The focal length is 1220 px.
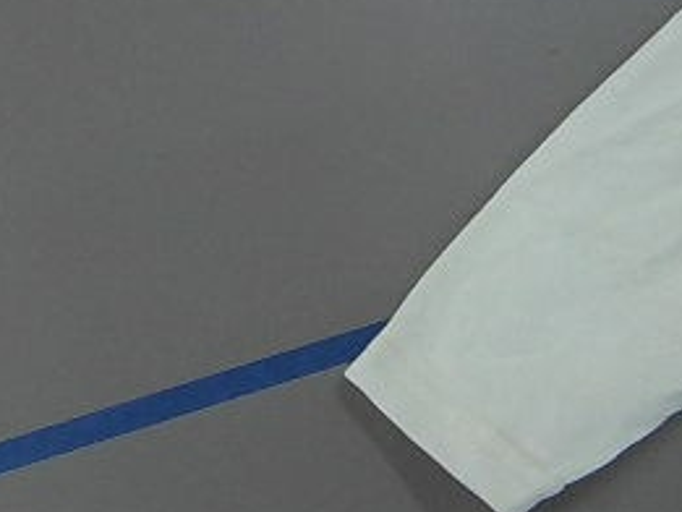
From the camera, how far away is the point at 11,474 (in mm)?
401

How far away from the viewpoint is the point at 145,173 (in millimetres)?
420

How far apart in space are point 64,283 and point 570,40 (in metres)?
0.203

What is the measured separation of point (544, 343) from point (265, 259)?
9.9 centimetres

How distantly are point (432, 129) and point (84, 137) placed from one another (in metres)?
0.123

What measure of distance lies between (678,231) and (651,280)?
21 millimetres

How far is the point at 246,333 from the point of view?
1.369 ft

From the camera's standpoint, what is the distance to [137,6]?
16.84 inches

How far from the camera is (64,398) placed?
406mm

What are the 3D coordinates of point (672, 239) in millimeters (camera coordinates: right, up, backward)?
(115, 7, -437)

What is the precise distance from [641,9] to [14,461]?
0.275m

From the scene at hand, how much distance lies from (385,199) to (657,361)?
106mm

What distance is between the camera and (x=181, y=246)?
16.47 inches

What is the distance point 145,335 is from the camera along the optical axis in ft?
1.354

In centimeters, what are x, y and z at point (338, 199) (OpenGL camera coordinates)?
(-0.1, 2.0, -42.8)

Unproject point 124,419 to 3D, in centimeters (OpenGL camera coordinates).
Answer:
(-7.2, -5.4, -40.8)

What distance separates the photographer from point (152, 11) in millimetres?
429

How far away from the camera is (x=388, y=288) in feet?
1.398
